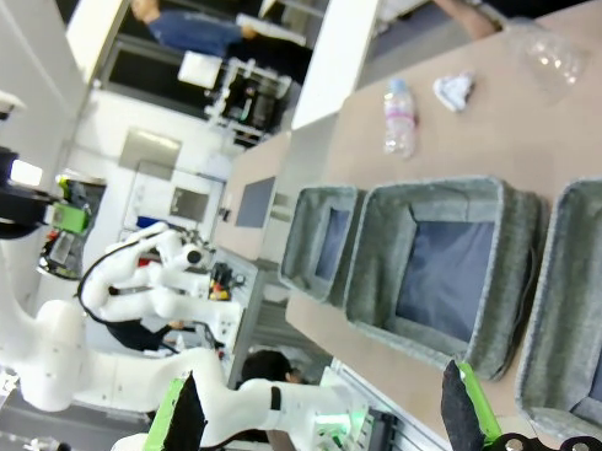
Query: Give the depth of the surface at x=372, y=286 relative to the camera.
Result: Maybe 27.4 in.
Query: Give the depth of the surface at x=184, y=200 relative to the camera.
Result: Maybe 250.0 in.
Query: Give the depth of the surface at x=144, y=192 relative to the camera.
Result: Maybe 241.4 in.
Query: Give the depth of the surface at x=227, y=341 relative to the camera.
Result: Maybe 79.5 in.
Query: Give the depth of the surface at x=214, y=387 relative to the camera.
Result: Maybe 34.2 in.
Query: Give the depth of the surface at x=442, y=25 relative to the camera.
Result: Maybe 96.2 in.
